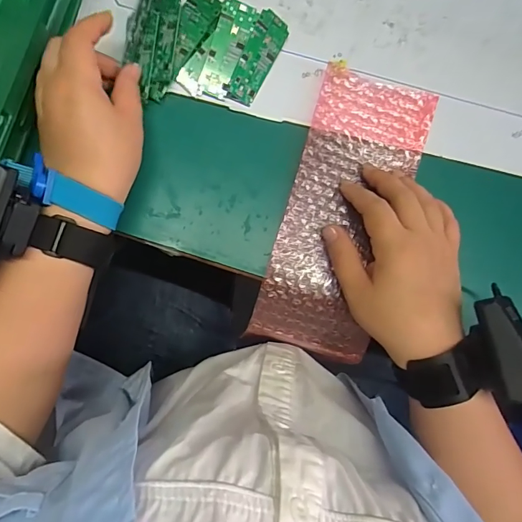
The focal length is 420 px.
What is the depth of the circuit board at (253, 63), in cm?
34.2
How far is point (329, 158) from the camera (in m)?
0.34
